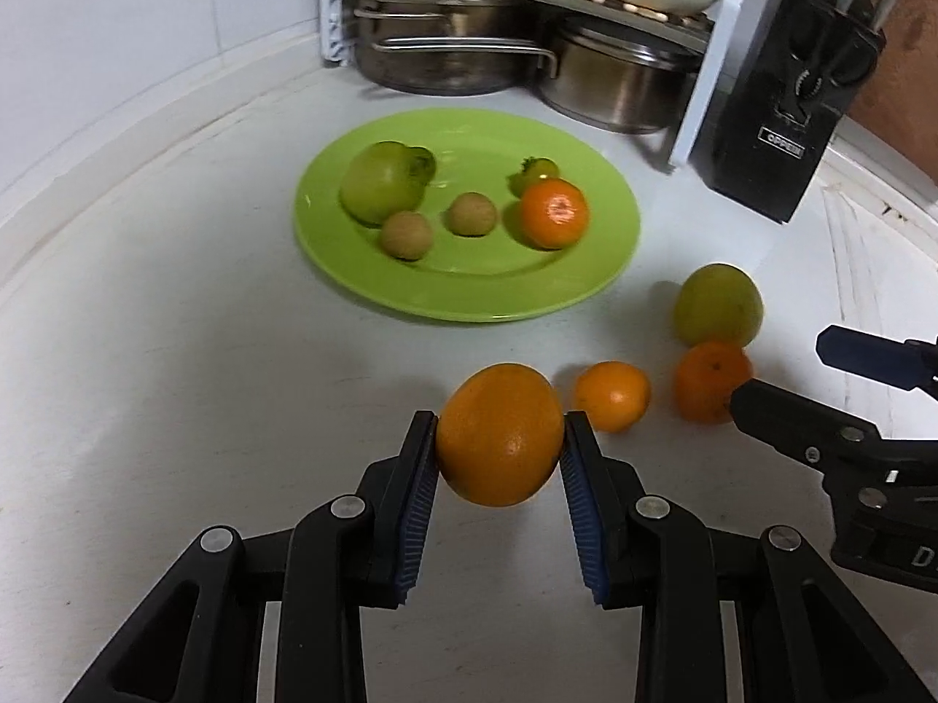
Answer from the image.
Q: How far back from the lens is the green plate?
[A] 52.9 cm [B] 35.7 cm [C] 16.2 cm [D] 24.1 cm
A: D
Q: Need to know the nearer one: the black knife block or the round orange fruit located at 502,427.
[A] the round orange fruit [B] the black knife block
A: A
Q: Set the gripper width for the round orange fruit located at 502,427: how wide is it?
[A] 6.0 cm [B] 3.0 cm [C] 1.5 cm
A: B
